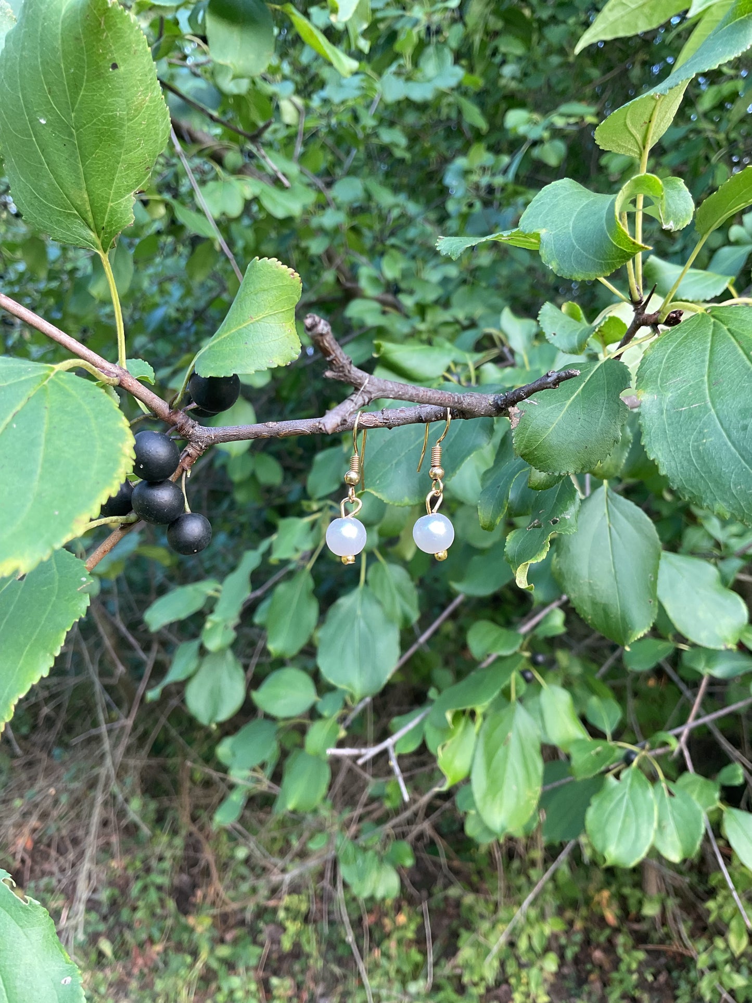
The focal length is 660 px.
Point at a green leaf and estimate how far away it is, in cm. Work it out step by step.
Location: (612, 567)
Opposite edges: (601, 489), (622, 643)
Span in the image = √((622 - 601)² + (643 - 489)²) = 155 px
Physical span ≈ 4.0 cm
Distance from the camera = focal length × physical span / span in the image = 660 × 4.0 / 155 = 17.0 cm
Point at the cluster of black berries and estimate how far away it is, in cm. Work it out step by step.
Location: (162, 467)
Opposite edges: (153, 522), (207, 377)
Span in the image = √((207 - 153)² + (522 - 377)²) = 155 px
Physical span ≈ 2.9 cm
Distance from the camera = focal length × physical span / span in the image = 660 × 2.9 / 155 = 12.3 cm
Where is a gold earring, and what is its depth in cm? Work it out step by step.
Location: (349, 523)
Opposite edges: (343, 562), (359, 411)
Span in the image = √((359 - 343)² + (562 - 411)²) = 152 px
Physical span ≈ 3.3 cm
Distance from the camera = focal length × physical span / span in the image = 660 × 3.3 / 152 = 14.3 cm
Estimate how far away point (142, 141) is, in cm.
11.8
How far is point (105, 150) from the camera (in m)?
0.116
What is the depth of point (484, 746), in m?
0.240
